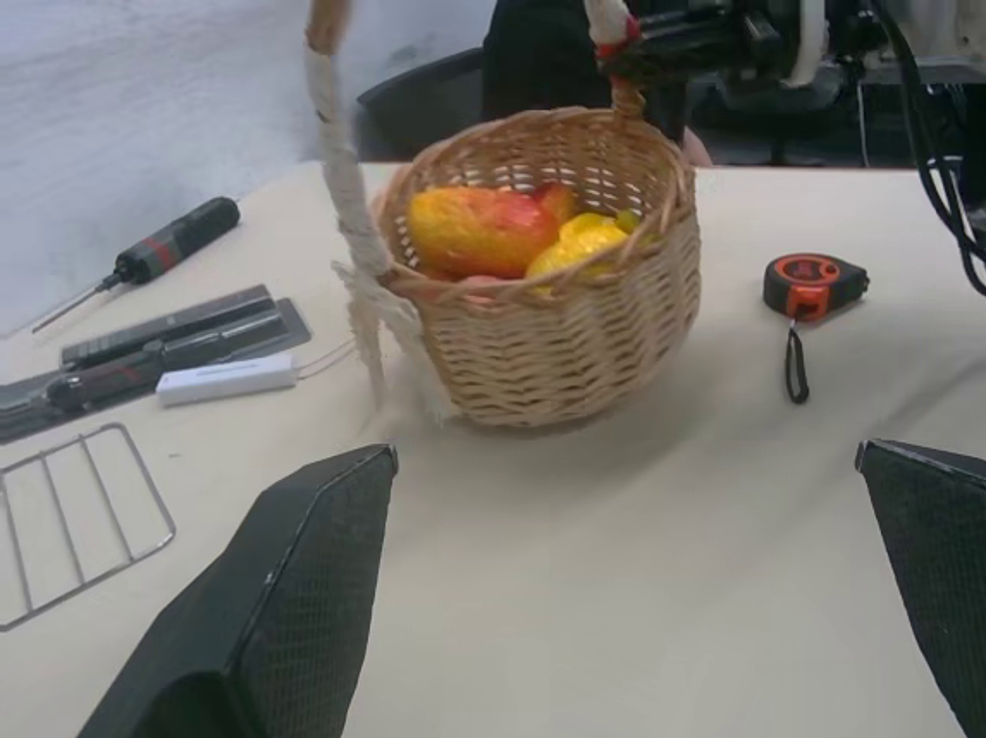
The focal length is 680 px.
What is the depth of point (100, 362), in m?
0.521
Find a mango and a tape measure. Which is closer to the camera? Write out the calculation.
Mango: pixel (468, 231), depth ~ 41.0 cm
Tape measure: pixel (809, 284), depth ~ 47.3 cm
Comparison: 41.0 < 47.3
Closer: mango
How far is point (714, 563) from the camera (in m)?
0.327
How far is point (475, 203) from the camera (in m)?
0.416
